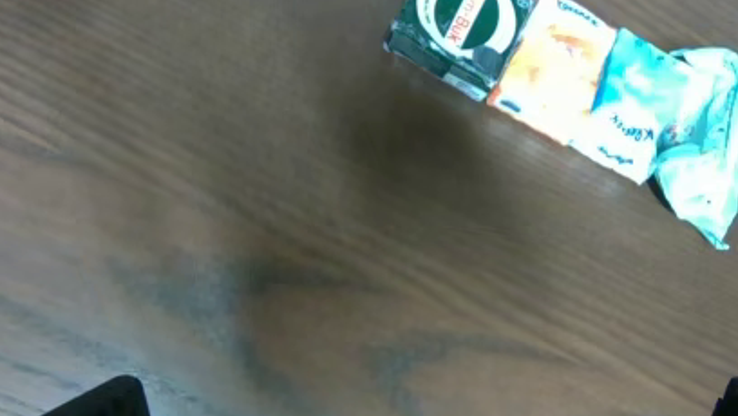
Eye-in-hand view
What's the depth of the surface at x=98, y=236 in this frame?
26.9 cm.
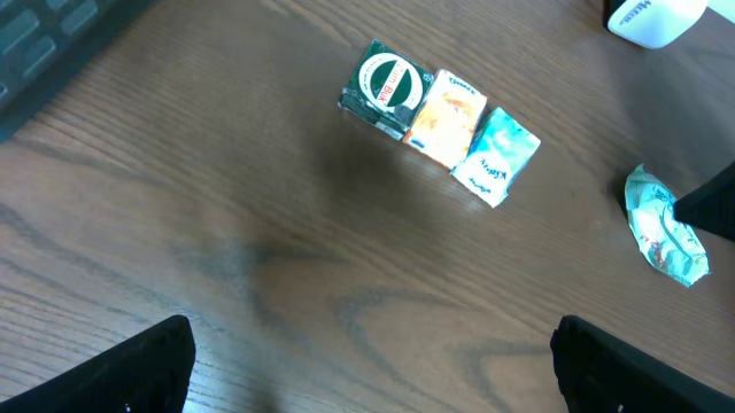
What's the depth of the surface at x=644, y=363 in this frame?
6.9 cm.
